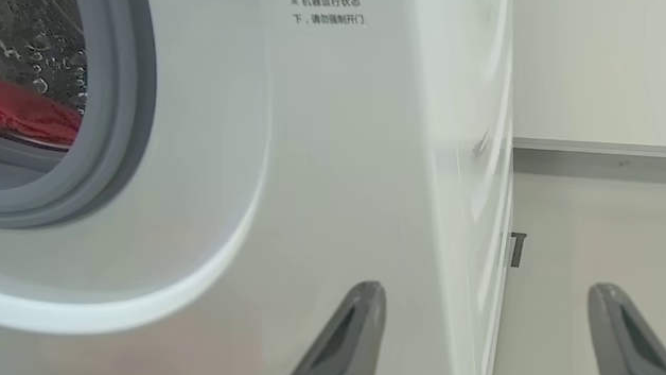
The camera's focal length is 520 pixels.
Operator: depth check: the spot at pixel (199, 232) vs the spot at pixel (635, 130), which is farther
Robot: The spot at pixel (635, 130).
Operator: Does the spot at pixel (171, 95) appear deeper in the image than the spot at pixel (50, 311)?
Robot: No.
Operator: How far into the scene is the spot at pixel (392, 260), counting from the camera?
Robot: About 266 millimeters.
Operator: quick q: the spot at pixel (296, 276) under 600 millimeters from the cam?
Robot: Yes.
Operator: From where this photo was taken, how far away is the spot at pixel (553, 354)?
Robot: About 517 millimeters.
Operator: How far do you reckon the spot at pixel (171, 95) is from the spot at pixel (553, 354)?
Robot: About 445 millimeters.
